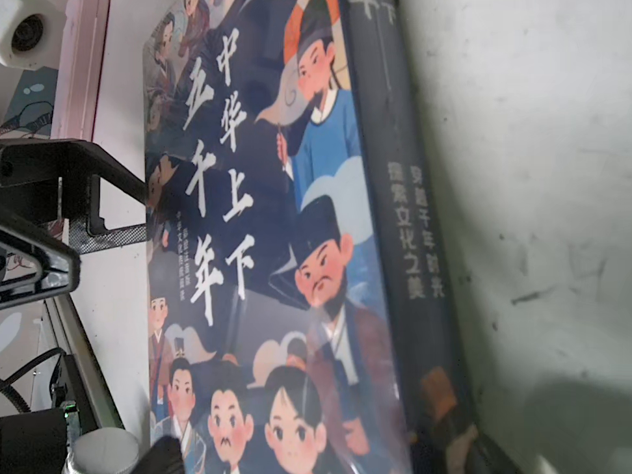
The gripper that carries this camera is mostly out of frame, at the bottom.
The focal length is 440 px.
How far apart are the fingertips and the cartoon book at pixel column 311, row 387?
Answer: My estimate: 3 centimeters.
